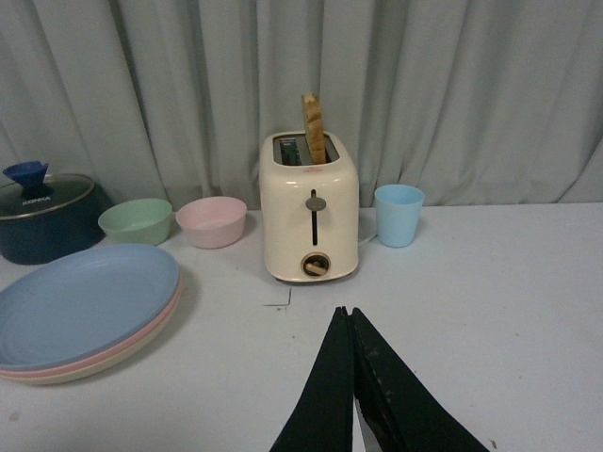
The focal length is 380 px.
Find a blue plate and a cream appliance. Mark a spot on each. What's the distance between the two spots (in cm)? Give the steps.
Blue plate: at (85, 301), depth ≈ 49.0 cm
Cream appliance: at (308, 198), depth ≈ 44.8 cm
Offset in the image plane ≈ 32.2 cm
Depth offset = 49.0 - 44.8 = 4.2 cm
Straight-line distance = √(offset in the image plane² + depth offset²) = √(32.2² + 4.2²) = 32.5 cm
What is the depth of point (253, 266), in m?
0.560
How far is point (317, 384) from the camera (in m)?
0.070
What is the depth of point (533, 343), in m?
0.422
